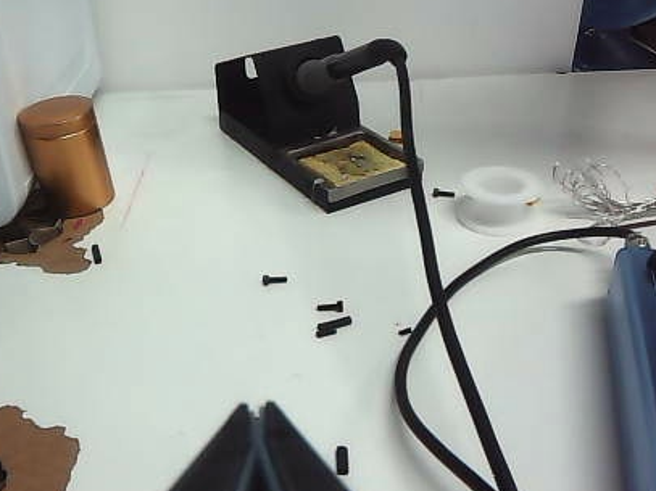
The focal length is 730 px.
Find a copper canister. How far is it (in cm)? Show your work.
Location: (60, 126)
Endpoints: (51, 99), (80, 215)
Size in the image = sqrt((80 - 51)^2 + (215 - 99)^2) = 120 px
Actual size: about 7.7 cm
Depth = focal length * actual size / size in the image = 730 * 7.7 / 120 = 46.8 cm
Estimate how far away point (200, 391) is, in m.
0.335
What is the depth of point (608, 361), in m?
0.342
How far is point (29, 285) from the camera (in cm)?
41.7
